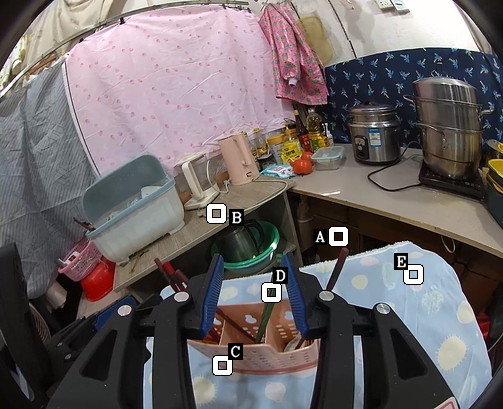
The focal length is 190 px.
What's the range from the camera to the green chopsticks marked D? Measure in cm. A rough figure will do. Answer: 21
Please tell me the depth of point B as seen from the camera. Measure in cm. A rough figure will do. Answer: 74
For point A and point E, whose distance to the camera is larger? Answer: point A
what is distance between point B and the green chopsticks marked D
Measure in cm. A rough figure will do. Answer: 56
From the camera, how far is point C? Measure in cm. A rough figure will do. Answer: 26
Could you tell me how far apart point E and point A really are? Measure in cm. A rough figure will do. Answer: 60
